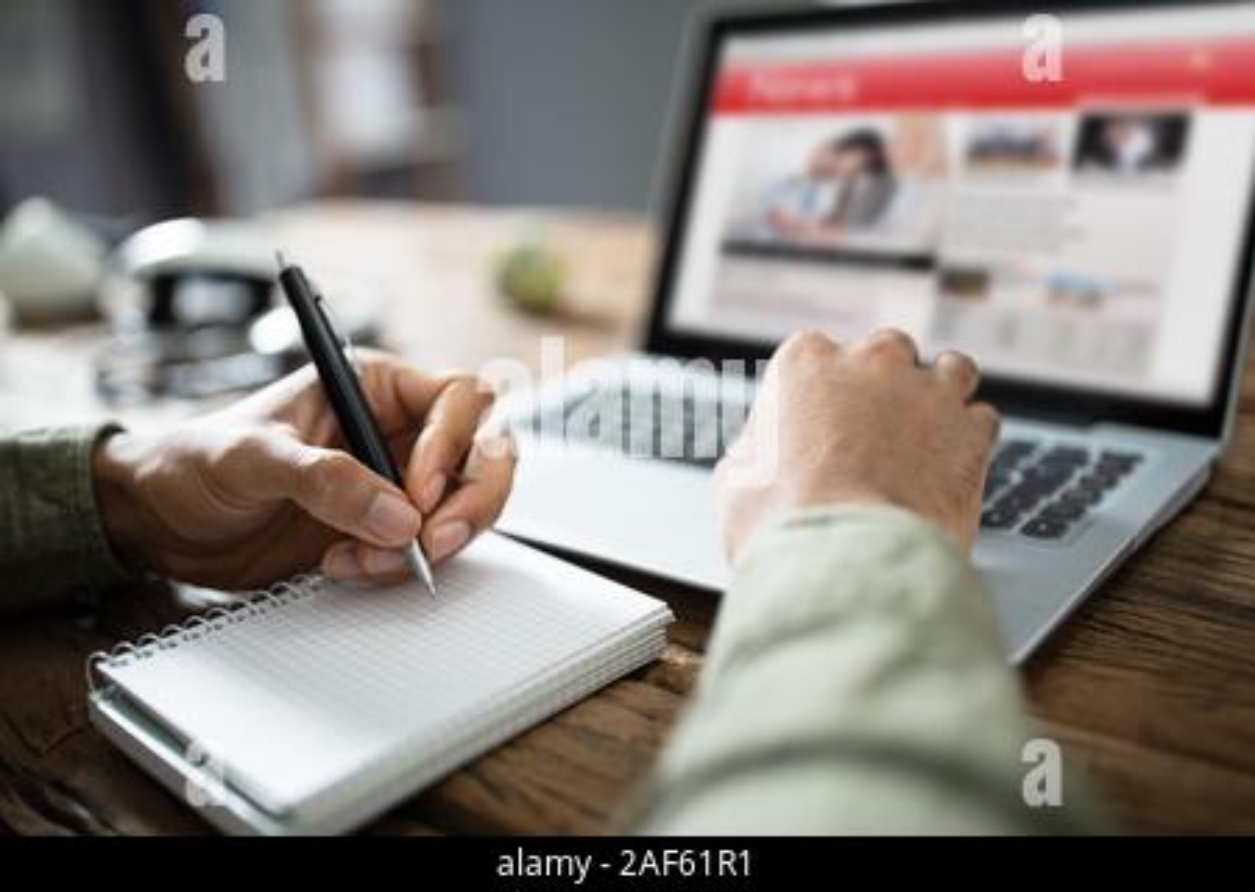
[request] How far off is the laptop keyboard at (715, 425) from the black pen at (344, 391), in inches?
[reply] 7.5 inches
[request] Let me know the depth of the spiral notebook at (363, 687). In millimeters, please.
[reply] 514 millimeters
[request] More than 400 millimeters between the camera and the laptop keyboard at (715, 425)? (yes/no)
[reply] yes
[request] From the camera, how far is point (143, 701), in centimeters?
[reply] 51.3 centimeters
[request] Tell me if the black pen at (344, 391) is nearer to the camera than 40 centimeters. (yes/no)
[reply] no
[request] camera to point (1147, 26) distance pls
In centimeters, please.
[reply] 71.6 centimeters
